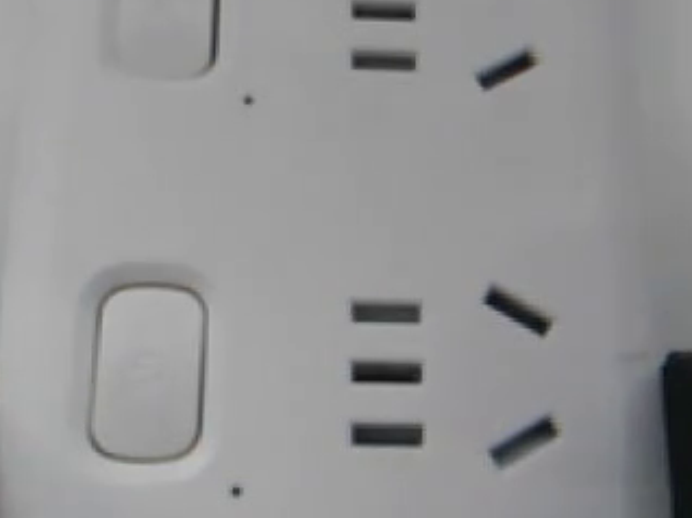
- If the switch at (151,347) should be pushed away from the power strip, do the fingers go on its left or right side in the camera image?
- Right
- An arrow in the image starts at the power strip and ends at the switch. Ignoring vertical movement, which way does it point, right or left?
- Left
